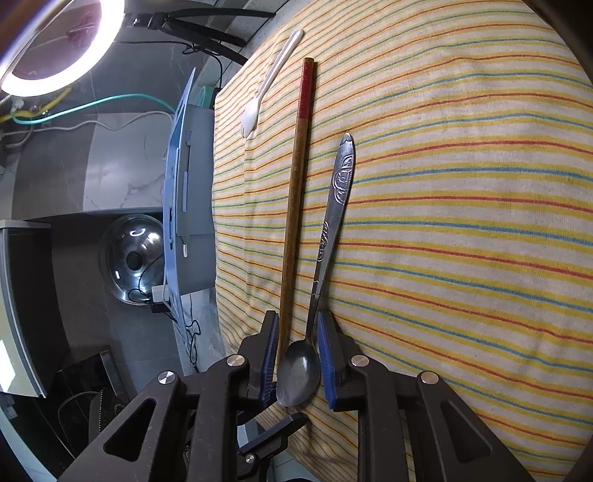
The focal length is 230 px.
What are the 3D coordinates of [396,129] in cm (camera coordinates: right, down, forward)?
(3.9, -5.0, 7.4)

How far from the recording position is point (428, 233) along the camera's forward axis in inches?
2.74

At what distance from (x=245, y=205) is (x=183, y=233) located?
11.3cm

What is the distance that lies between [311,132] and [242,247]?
114 mm

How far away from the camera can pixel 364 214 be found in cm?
9.3

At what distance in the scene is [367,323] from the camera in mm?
94

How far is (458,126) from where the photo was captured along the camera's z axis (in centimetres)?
5.3

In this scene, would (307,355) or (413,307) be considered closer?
(413,307)

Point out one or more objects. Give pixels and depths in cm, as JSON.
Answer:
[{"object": "spoon", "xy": [327, 241], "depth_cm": 11.0}, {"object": "pot lid", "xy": [133, 255], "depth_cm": 58.6}, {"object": "chopstick", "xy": [297, 178], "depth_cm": 12.2}]

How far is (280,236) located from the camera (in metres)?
0.15

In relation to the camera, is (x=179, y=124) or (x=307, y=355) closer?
(x=307, y=355)

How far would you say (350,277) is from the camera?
102 mm

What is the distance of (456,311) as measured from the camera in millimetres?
61

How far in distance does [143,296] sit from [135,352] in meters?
0.30

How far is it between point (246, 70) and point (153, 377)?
1064mm

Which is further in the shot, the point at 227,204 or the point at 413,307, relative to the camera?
the point at 227,204

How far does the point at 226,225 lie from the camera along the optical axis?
221 mm

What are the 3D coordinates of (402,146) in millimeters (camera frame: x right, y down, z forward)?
(40, -42, 73)
